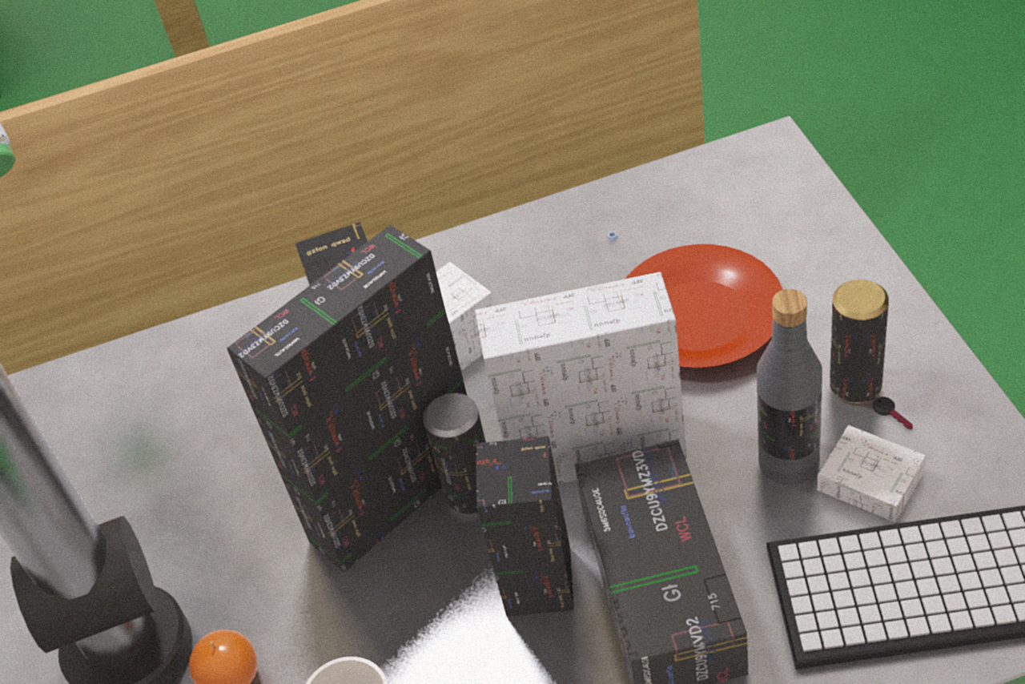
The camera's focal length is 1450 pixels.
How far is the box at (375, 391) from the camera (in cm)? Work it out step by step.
Real size ≈ 20.3 cm
Edges: (277, 466), (452, 334)
Apparent size = √((452 - 277)² + (466 - 334)²) = 219 px
Depth = focal length × real size / apparent size = 1450 × 20.3 / 219 = 134.4 cm
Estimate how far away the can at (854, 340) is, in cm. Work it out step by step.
Real size ≈ 5.1 cm
Edges: (831, 340), (885, 342)
Apparent size = √((885 - 831)² + (342 - 340)²) = 54 px
Depth = focal length × real size / apparent size = 1450 × 5.1 / 54 = 136.9 cm
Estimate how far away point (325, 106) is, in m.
1.943
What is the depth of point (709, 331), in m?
1.565
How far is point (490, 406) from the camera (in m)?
1.542
